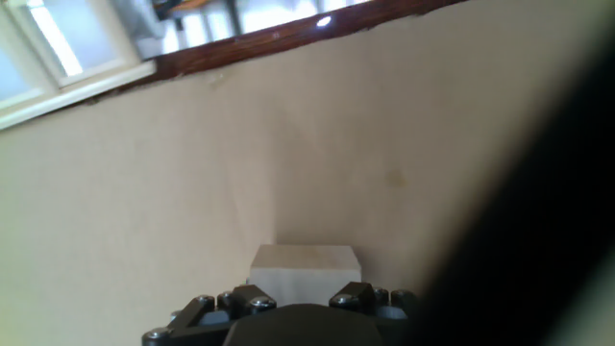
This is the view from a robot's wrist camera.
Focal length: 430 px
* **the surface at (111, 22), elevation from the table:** 2 centimetres.
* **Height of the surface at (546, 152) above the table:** 0 centimetres.
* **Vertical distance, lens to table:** 30 centimetres.
